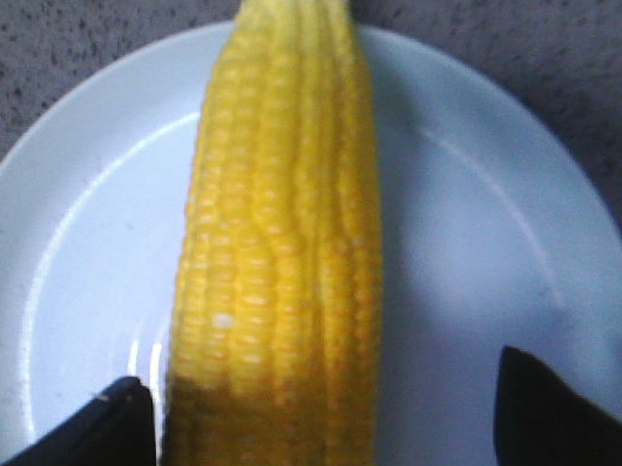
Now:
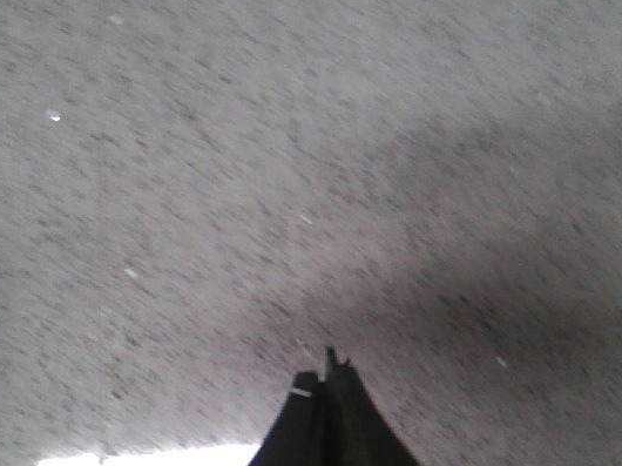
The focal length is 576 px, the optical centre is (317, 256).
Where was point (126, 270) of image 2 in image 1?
out of view
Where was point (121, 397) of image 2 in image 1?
out of view
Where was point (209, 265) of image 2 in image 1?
out of view
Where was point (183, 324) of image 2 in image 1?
out of view
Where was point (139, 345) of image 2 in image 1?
out of view
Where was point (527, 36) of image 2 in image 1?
out of view
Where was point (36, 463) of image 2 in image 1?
out of view
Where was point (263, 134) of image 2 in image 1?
out of view
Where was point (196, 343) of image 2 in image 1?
out of view
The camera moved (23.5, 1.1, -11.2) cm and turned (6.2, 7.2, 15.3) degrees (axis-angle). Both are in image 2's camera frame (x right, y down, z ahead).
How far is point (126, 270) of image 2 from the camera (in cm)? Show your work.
Same point in image 1: out of view, so can't triangulate
Estimated depth ≈ 26.7 cm
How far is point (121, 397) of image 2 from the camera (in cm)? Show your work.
Same point in image 1: out of view, so can't triangulate
Estimated depth ≈ 25.9 cm
